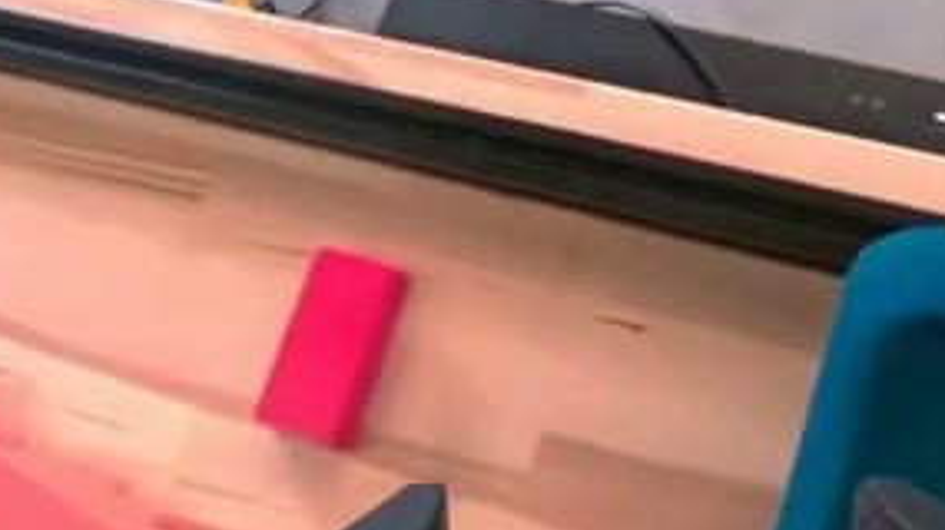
Is the red block @ x=323, y=375 wider than 2 cm in width?
(1) Yes
(2) No
Answer: (1)
left or right: which way should the red block @ x=323, y=375 move to be centred horizontally in the shot?
(1) left
(2) right
Answer: (2)
